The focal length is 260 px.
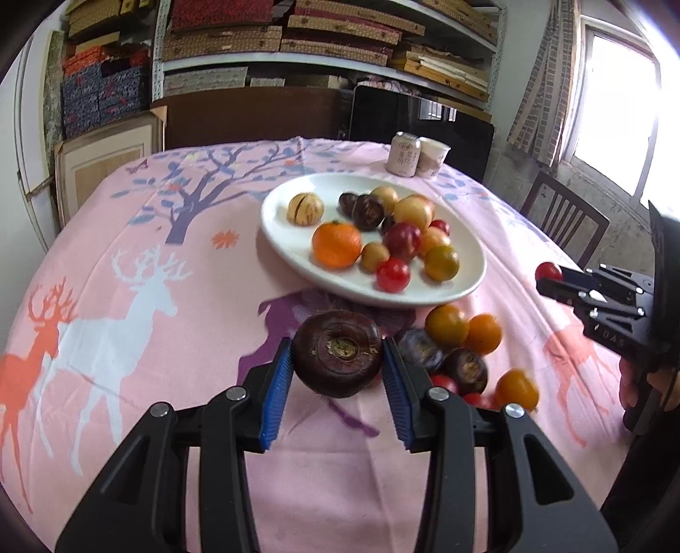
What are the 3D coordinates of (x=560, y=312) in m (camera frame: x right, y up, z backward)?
(0.307, -0.045, -0.258)

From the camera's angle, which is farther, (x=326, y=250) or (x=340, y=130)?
(x=340, y=130)

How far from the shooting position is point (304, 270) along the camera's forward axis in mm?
198

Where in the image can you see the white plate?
(272, 221)

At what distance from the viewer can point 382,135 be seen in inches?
44.35

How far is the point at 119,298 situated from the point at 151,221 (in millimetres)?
142

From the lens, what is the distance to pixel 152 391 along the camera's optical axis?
13.4 cm

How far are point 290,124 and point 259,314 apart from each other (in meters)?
1.136

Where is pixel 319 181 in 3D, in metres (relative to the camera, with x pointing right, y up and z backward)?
(-0.023, 0.136, -0.345)

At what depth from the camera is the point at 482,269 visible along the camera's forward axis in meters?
0.240

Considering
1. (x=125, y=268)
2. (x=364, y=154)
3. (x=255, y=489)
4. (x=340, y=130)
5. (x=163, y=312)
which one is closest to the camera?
(x=255, y=489)

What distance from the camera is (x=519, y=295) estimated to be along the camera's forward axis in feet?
0.878

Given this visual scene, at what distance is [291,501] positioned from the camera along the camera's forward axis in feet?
0.344

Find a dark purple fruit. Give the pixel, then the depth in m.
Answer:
(337,352), 0.108 m

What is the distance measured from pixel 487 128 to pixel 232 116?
1457 mm

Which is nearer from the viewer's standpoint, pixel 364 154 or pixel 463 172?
pixel 364 154

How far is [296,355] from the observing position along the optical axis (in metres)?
0.109

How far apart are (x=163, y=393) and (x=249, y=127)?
1.184m

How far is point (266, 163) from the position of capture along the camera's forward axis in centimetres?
46.5
